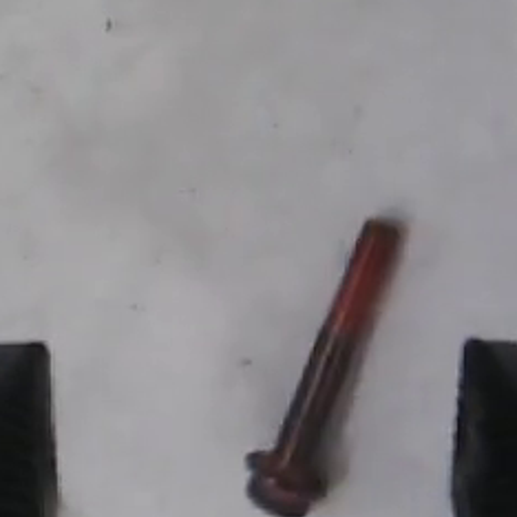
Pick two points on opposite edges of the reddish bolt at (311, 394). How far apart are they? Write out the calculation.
True span ≈ 6.7 cm
Endpoints: (274, 515), (365, 222)
Span in the image = √((365 − 274)² + (515 − 222)²) = 307 px
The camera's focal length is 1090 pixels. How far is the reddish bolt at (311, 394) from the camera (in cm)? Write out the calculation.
Distance from the camera = focal length × true span ÷ span in the image = 1090 × 6.7 ÷ 307 = 23.8 cm
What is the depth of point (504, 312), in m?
0.24
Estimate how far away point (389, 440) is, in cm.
24.9
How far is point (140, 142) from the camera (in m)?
0.28
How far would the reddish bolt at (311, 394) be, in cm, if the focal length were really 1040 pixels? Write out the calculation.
Distance from the camera = focal length × true span ÷ span in the image = 1040 × 6.7 ÷ 307 = 22.7 cm
